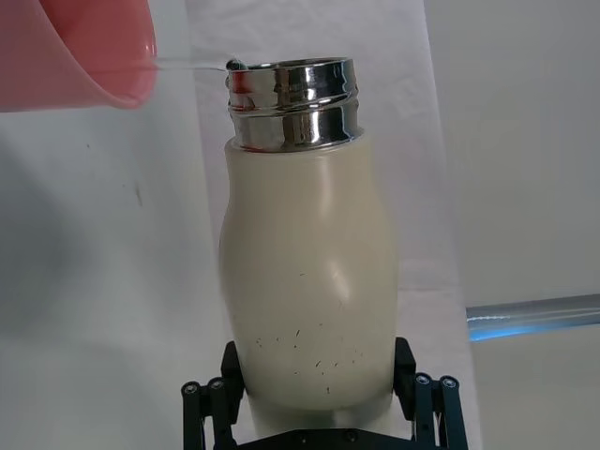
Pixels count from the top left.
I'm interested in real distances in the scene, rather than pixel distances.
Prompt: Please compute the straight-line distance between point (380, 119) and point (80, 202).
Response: distance from point (380, 119) to point (80, 202) is roughly 15.1 inches

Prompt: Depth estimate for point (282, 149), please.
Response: The camera is separated from point (282, 149) by 4.2 inches.

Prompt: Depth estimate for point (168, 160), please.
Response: Measured from the camera, point (168, 160) is 13.3 inches away.

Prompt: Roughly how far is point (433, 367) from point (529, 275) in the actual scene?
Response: In the real scene, point (433, 367) and point (529, 275) are separated by 13.3 inches, point to point.

